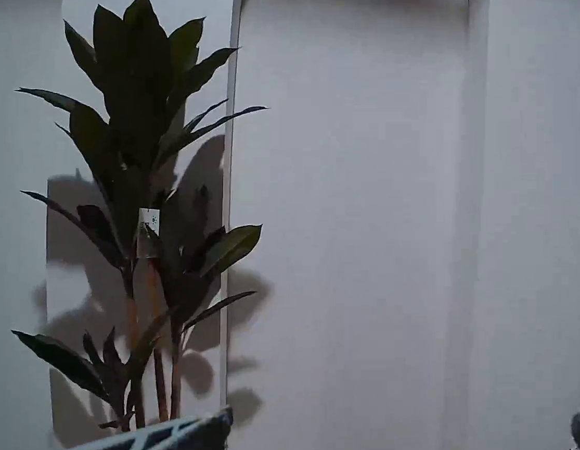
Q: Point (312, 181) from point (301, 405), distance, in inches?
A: 31.1 inches
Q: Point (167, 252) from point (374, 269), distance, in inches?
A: 27.9 inches
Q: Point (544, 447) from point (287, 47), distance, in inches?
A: 66.4 inches
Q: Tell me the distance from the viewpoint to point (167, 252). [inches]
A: 56.2 inches
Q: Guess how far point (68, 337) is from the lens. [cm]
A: 155.4 centimetres
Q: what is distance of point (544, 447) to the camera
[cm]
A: 161.8 centimetres
